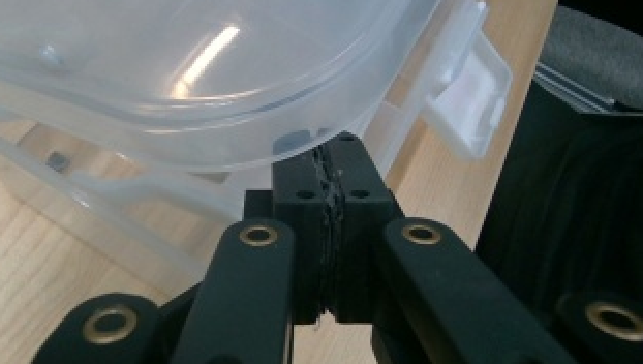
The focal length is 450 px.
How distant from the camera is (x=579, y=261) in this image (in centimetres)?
28.8

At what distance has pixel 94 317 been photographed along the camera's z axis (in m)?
0.060

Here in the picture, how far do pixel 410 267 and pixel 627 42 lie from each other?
5.919ft

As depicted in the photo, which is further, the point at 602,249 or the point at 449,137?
the point at 602,249

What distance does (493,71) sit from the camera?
25.6 cm

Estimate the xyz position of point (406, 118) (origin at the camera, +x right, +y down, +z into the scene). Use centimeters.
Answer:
(3.4, -2.6, 18.9)

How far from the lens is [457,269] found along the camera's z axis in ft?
0.231

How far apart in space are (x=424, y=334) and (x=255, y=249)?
0.029 meters

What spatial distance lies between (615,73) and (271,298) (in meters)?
1.674

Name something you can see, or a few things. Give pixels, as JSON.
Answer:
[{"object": "clear plastic box", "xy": [151, 38]}]

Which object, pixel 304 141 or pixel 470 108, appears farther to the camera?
pixel 470 108

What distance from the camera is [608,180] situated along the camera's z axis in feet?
1.040

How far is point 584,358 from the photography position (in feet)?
0.198

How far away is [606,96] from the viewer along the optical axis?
1373mm

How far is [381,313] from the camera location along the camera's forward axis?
3.32 inches

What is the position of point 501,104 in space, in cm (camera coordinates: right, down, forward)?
(9.5, -4.1, 24.7)

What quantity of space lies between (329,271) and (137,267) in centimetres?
16.9

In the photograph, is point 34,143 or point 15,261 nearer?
point 15,261
